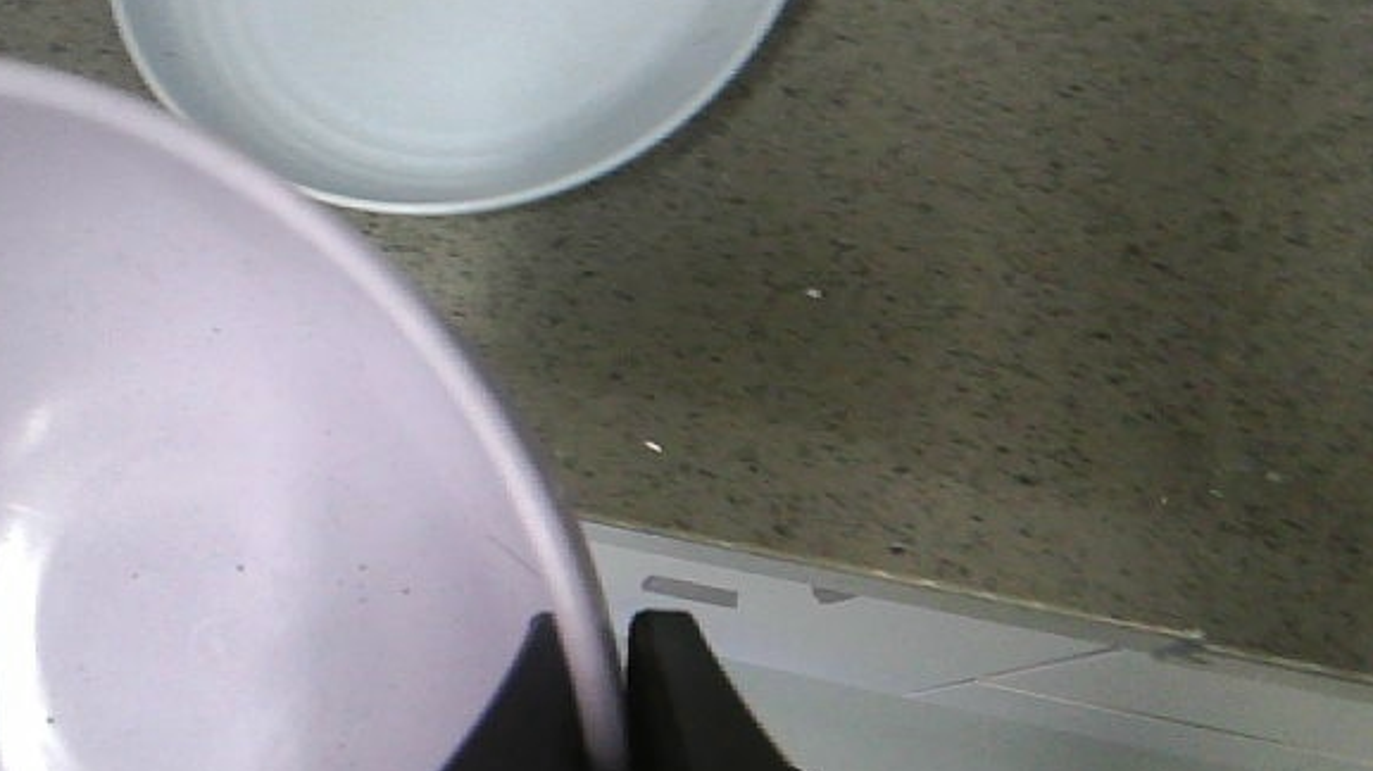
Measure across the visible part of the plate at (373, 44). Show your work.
Physical size ≈ 19.5 cm
Edge pixels: (127, 44), (760, 44)
Size in pixels = 760 − 127 = 633 px
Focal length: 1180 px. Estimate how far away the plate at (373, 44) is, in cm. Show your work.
Distance = focal length × physical size ÷ size in pixels = 1180 × 19.5 ÷ 633 = 36.4 cm
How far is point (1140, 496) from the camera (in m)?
0.32
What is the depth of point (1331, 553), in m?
0.31
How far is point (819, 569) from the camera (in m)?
0.33
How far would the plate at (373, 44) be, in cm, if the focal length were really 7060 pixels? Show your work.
Distance = focal length × physical size ÷ size in pixels = 7060 × 19.5 ÷ 633 = 217.5 cm
